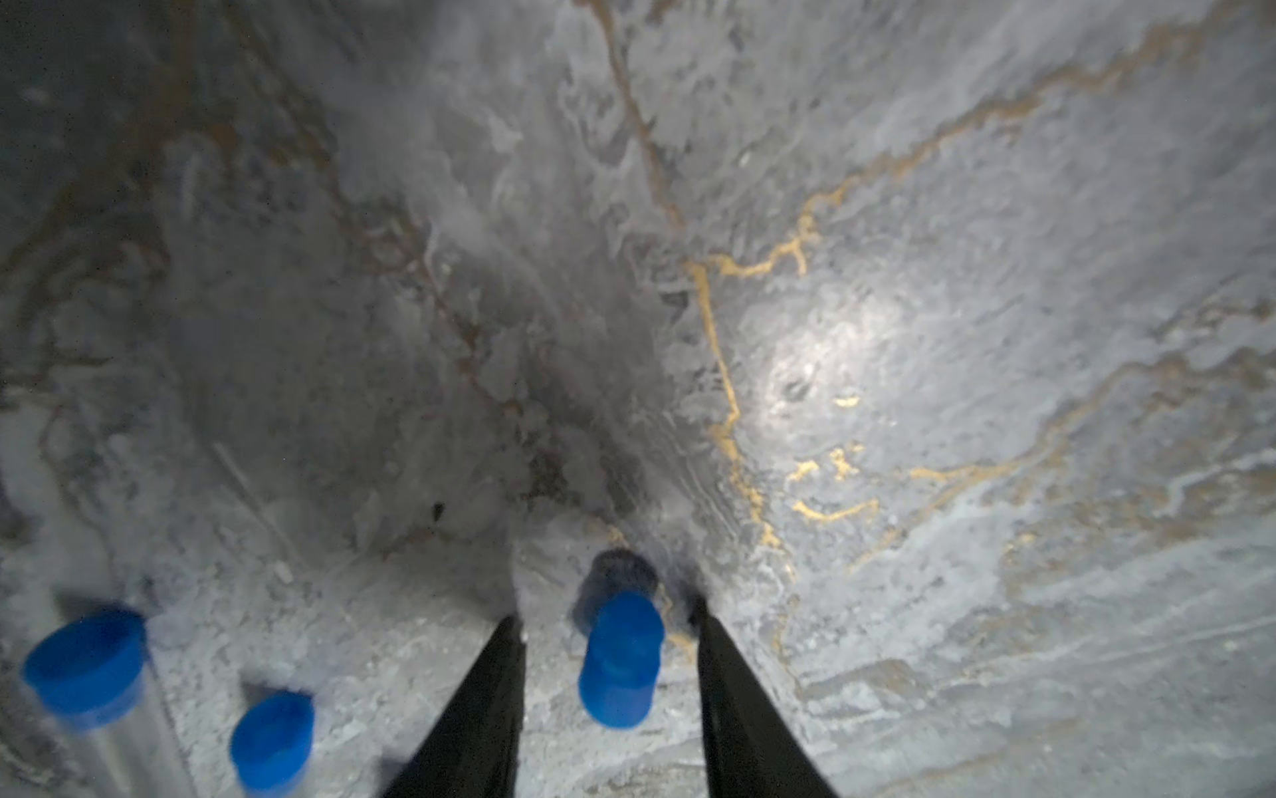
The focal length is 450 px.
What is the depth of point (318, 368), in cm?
7.8
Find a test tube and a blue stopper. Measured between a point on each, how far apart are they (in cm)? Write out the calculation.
Test tube: pixel (86, 669), depth: about 9.8 cm
Blue stopper: pixel (622, 658), depth: about 8.5 cm
Offset in the image plane: about 11.8 cm
Depth offset = 9.8 - 8.5 = 1.3 cm
Straight-line distance = sqrt(offset in the image plane^2 + depth offset^2) = sqrt(11.8^2 + 1.3^2) = 11.9 cm
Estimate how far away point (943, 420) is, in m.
0.077
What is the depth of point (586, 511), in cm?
8.8
